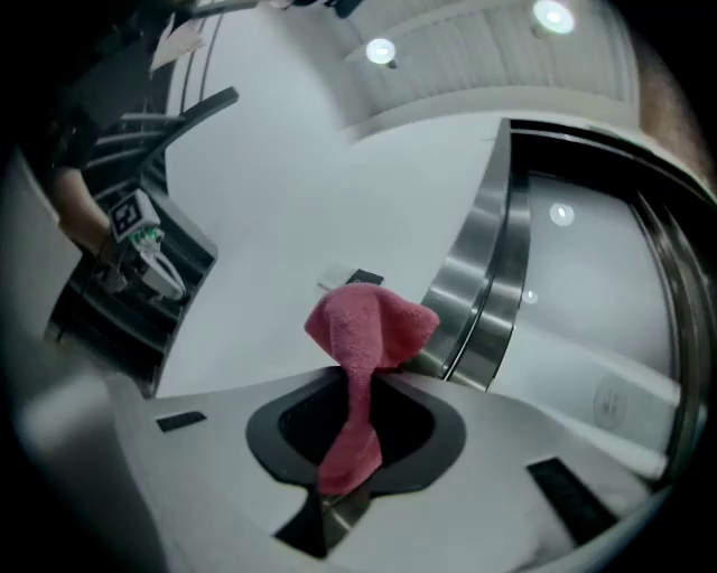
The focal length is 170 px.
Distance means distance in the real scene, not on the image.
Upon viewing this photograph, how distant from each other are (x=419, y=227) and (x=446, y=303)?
237mm

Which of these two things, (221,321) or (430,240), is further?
(221,321)

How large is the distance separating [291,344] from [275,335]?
2.95 inches

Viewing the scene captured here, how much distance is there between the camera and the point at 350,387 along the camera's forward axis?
9.2 cm

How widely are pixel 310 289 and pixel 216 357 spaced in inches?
17.85

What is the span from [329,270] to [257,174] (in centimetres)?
259.3

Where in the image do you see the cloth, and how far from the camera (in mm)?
(370, 326), 108 mm

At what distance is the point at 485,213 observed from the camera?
30.4 cm

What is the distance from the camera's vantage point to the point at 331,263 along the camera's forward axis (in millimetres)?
473

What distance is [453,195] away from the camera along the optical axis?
0.412 m

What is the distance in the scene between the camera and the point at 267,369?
34.1 cm

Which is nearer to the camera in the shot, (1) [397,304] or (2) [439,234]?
(1) [397,304]

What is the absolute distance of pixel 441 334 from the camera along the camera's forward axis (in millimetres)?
215

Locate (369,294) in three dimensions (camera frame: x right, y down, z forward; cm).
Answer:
(0.6, 0.9, 11.6)

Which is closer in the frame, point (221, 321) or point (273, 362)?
point (273, 362)

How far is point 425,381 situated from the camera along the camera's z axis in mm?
81

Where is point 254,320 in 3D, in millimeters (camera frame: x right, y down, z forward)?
(-334, 124, 475)

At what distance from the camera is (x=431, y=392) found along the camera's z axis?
68mm
